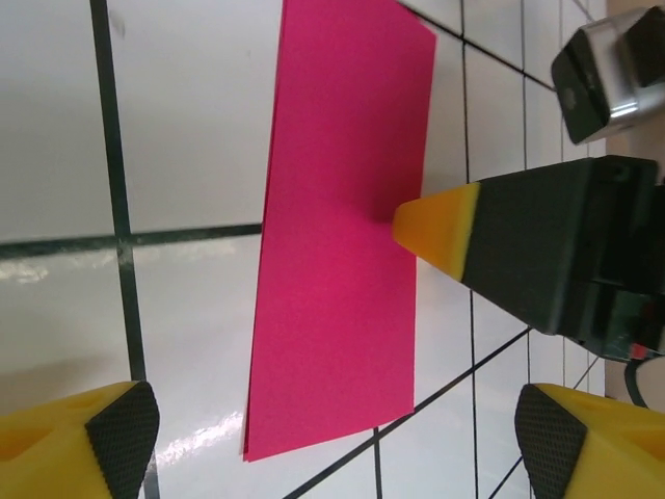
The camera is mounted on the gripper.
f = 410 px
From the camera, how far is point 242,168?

13.3 cm

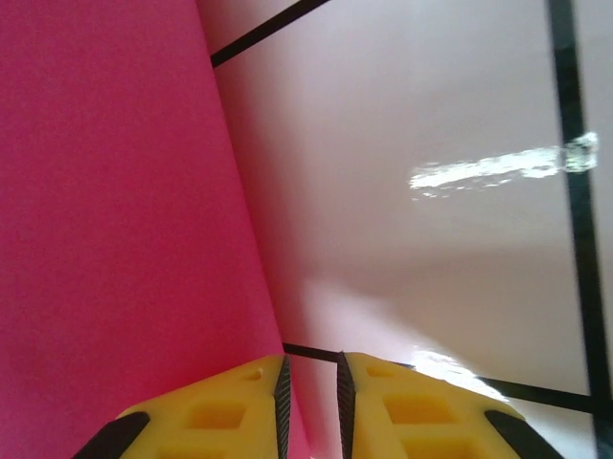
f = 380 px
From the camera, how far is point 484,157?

7.9 cm

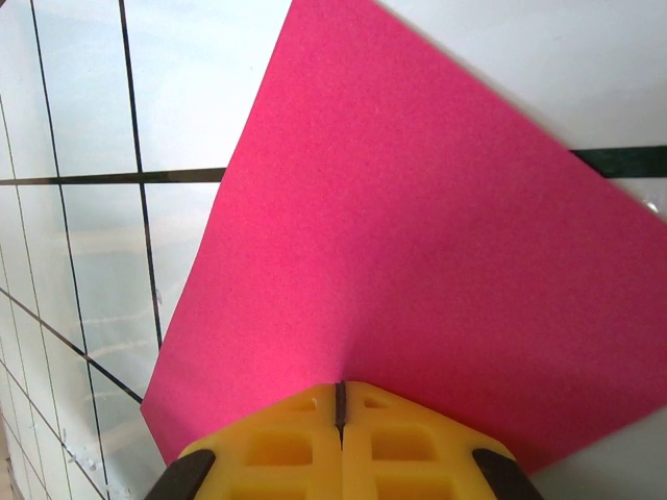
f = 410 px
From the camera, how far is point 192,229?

13.1 cm

